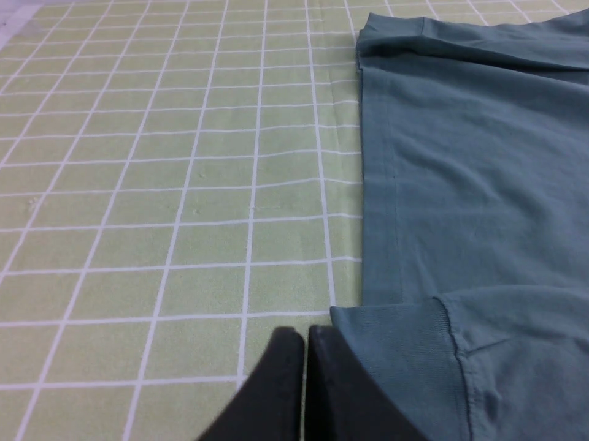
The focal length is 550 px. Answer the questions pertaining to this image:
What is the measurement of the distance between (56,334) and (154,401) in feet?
0.24

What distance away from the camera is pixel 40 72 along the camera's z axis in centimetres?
54.2

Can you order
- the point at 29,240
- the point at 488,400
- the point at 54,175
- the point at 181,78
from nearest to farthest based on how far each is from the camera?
the point at 488,400, the point at 29,240, the point at 54,175, the point at 181,78

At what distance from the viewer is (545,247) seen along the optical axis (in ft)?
1.10

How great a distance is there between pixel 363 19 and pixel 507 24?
0.15 m

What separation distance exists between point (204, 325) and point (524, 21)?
51.2 centimetres

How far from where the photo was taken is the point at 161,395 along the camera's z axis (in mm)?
263

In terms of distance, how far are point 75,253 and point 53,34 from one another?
38.1cm

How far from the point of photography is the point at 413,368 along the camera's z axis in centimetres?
27.0

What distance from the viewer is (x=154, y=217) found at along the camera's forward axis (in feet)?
1.20

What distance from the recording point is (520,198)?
1.221 feet

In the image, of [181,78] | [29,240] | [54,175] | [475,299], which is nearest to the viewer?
[475,299]

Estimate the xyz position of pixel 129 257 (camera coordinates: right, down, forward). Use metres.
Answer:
(-0.100, 0.023, 0.337)

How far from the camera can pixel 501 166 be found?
39.8 centimetres

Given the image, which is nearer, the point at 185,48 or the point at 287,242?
the point at 287,242

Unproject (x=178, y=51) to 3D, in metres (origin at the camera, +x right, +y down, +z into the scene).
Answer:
(-0.119, -0.174, 0.573)

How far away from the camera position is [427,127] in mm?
441

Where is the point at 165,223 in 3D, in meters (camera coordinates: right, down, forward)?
(-0.084, 0.002, 0.361)

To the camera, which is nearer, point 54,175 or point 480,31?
point 54,175

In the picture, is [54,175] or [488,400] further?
[54,175]

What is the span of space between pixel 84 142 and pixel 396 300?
282mm

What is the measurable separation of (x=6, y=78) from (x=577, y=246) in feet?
1.68

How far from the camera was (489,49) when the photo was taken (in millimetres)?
516
